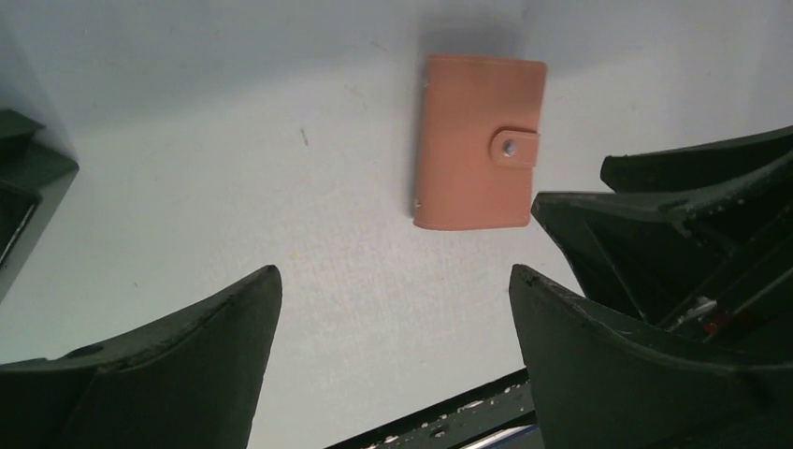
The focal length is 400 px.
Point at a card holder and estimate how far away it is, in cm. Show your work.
Pixel: (483, 91)
Edge pixels: (472, 228), (487, 57)
Span in pixels = √((487 - 472)² + (228 - 57)²) = 172 px
True span ≈ 10.2 cm
Depth = focal length × true span / span in pixels = 400 × 10.2 / 172 = 23.7 cm
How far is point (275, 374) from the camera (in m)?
0.277
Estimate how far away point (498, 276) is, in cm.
31.3
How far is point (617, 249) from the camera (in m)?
0.158
